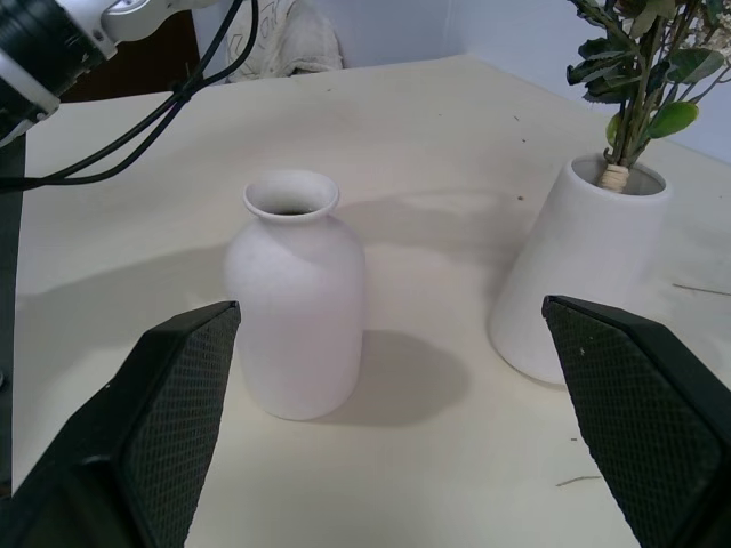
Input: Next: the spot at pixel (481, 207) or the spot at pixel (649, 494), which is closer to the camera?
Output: the spot at pixel (649, 494)
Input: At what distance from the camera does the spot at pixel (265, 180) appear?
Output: 219 millimetres
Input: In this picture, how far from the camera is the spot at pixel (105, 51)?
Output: 245 millimetres
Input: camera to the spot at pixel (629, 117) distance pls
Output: 223 millimetres
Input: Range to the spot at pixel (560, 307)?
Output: 97 millimetres
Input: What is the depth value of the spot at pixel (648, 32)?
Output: 196 millimetres
